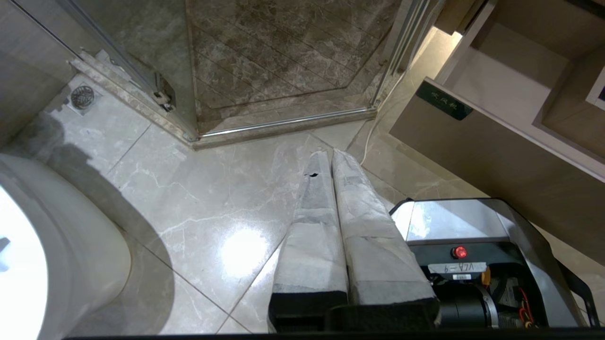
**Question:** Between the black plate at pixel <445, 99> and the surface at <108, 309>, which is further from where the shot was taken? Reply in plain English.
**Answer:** The surface at <108, 309> is further.

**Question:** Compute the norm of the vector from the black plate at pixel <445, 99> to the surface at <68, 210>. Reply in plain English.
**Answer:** Somewhere around 87.4 cm.

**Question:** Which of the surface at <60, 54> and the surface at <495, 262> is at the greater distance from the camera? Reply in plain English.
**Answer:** The surface at <60, 54>, by depth.

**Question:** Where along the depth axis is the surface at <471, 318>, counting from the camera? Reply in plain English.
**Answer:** Around 62.4 cm.

